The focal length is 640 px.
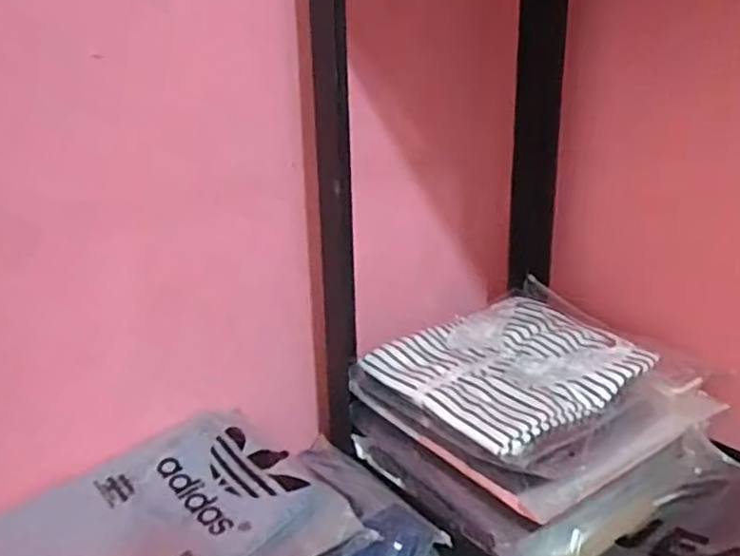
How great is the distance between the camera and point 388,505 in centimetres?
75.6

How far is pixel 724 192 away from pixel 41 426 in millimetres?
922

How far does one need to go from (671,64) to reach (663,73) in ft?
0.051

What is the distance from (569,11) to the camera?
2.900ft

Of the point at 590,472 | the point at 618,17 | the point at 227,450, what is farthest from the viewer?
the point at 618,17

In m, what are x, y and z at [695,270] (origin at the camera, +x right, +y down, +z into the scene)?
(0.477, -0.011, 0.945)

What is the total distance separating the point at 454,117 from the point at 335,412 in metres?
0.490

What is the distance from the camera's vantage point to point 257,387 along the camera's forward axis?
98.6 centimetres

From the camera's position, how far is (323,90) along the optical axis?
0.725 metres

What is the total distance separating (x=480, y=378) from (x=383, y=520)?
0.671 feet

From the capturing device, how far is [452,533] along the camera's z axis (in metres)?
0.723

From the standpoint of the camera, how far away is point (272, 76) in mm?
927

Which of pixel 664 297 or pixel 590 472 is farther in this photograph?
pixel 664 297

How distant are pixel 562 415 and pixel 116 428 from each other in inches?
21.04

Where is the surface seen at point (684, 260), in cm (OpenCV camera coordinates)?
(46.3, -2.5, 95.0)

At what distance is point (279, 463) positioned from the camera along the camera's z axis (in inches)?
30.78

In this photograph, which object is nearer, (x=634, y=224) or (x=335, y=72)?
(x=335, y=72)

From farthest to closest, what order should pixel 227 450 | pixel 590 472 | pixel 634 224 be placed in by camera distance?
pixel 634 224 → pixel 227 450 → pixel 590 472

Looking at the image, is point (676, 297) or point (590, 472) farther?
point (676, 297)

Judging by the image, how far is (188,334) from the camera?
33.85 inches

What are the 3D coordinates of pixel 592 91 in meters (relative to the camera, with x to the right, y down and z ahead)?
(0.320, -0.269, 0.925)

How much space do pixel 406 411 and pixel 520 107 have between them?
1.570 feet

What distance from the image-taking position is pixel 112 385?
2.500 ft
